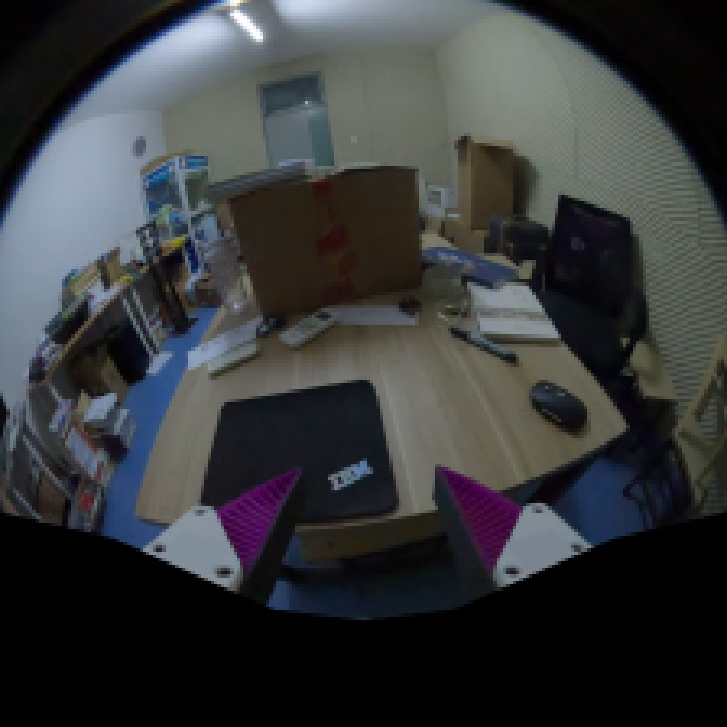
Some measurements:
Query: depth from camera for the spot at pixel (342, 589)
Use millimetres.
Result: 727 millimetres
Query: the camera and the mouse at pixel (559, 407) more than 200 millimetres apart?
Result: yep
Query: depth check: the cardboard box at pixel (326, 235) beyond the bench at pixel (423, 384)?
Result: yep
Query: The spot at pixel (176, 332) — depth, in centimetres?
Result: 224.1 centimetres
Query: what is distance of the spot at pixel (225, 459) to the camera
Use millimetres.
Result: 351 millimetres
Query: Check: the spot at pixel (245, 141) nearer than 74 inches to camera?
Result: nope
